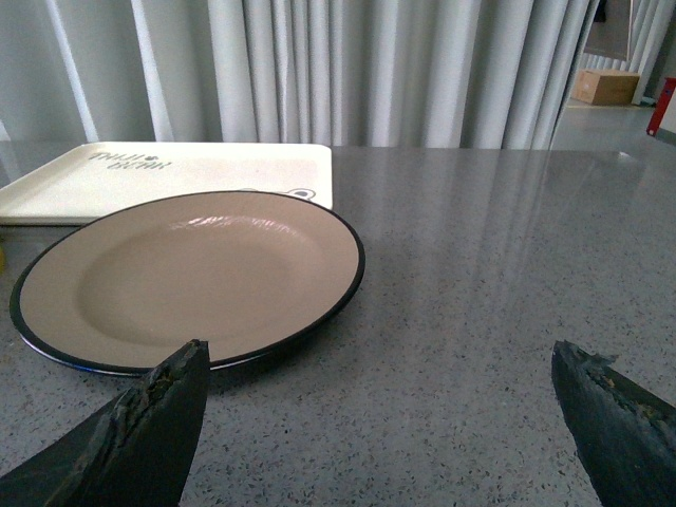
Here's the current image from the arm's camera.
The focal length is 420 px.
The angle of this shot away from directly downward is 60 deg.
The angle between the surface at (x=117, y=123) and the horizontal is 89 deg.
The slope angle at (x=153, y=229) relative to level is 38 deg.
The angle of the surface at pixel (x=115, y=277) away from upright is 59 deg.
